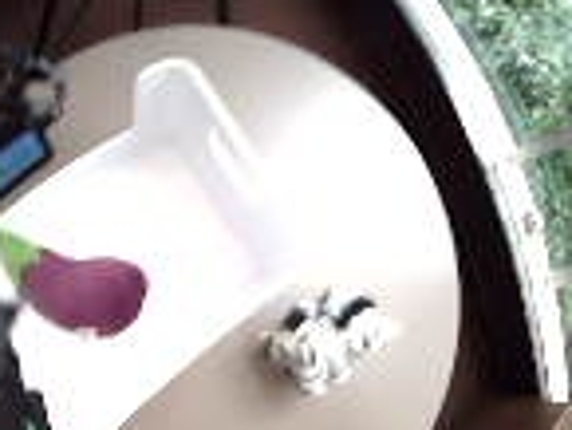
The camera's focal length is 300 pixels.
### Give me the range from the camera to pixel <270, 147>.
A) 48.8 centimeters B) 106.7 centimeters
A) 48.8 centimeters

### Please compare pixel <270, 384> and pixel <384, 155> and say which is nearer to the camera.
A) pixel <384, 155> B) pixel <270, 384>
B) pixel <270, 384>

### Compared with pixel <238, 404>, is pixel <289, 112> farther from the camera?
A) No B) Yes
B) Yes

### How distant is pixel <289, 112> from pixel <270, 147>?
A) 2.7 centimeters B) 4.8 centimeters C) 1.5 centimeters D) 8.6 centimeters
D) 8.6 centimeters

### Would pixel <353, 337> be more than 20 centimeters from the camera in this shot?
A) No B) Yes
B) Yes

